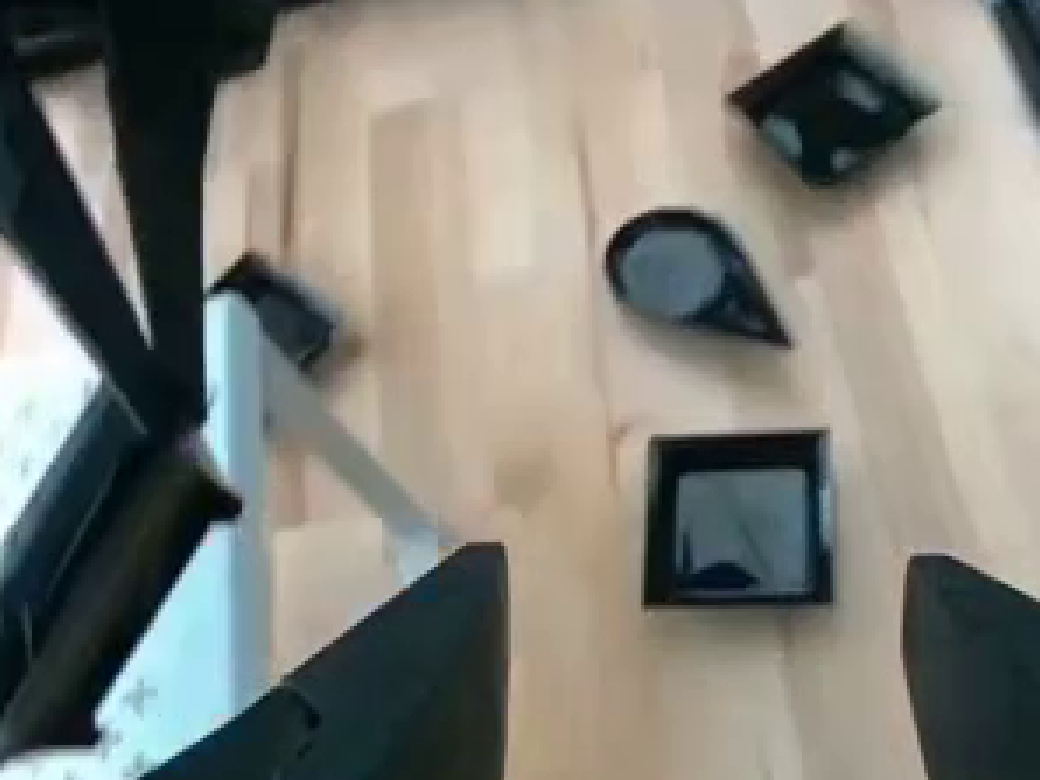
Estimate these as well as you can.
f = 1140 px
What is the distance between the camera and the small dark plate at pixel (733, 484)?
398 millimeters
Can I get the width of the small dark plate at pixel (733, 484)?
62 millimeters
